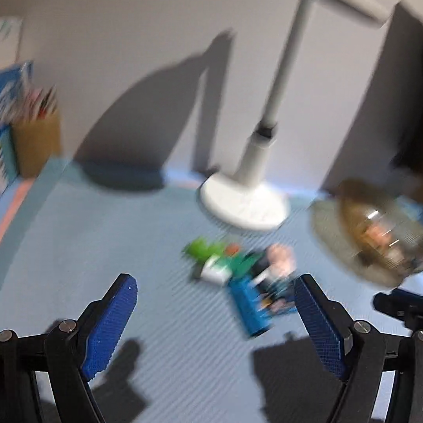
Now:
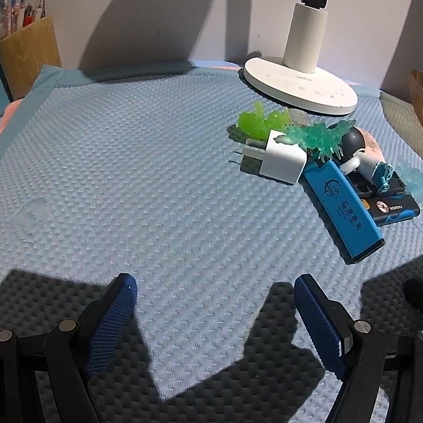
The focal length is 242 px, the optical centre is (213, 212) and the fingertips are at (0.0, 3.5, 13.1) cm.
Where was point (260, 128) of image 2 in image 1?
[203, 253]
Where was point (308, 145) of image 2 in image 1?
[231, 267]
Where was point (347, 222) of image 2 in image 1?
[249, 315]
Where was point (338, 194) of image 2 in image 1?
[246, 298]
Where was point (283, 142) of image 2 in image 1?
[215, 266]
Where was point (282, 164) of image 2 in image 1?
[214, 278]
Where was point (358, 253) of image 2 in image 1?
[251, 333]
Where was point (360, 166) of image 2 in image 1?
[268, 278]
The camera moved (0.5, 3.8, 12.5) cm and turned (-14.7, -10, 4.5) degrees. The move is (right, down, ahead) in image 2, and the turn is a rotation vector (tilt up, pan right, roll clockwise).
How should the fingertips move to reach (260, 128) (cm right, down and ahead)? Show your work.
In image 1: (203, 253)
Lens distortion: too large to triangulate
Depth ≈ 17.7 cm
Right of the camera ≈ 3.7 cm
Down from the camera ≈ -6.6 cm
From the fingertips = (right, down, depth) - fingertips = (3.7, -6.6, 17.7) - (0.0, 3.5, 13.1) = (3.7, -10.1, 4.6) cm
Between the fingers? no
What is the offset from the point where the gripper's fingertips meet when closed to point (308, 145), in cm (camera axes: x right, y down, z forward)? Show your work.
In image 1: (231, 267)
Lens distortion: too large to triangulate
Depth ≈ 15.0 cm
Right of the camera ≈ 6.4 cm
Down from the camera ≈ -4.5 cm
From the fingertips = (right, down, depth) - fingertips = (6.4, -4.5, 15.0) - (0.0, 3.5, 13.1) = (6.4, -8.0, 1.9) cm
Between the fingers? no
